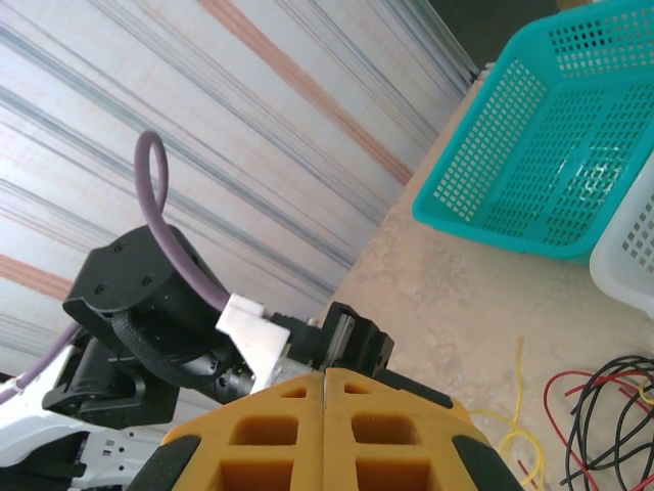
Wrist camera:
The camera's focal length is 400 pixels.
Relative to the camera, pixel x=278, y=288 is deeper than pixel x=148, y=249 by 24.5 inches.
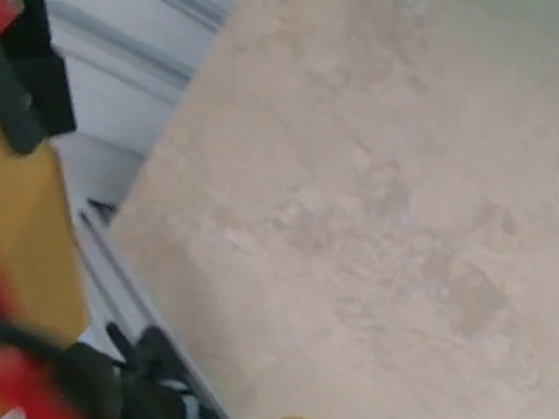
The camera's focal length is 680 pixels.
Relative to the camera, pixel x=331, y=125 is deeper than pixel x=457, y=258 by 4.7 inches.
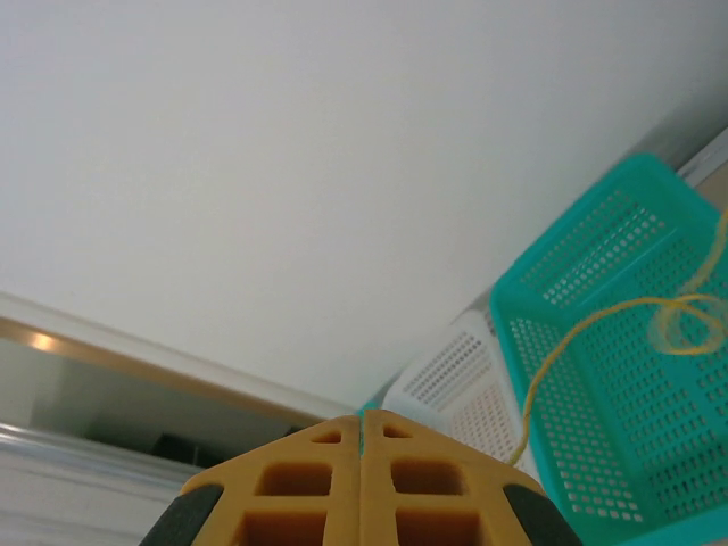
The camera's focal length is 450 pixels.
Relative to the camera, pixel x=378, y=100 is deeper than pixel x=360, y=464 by 19.1 inches.
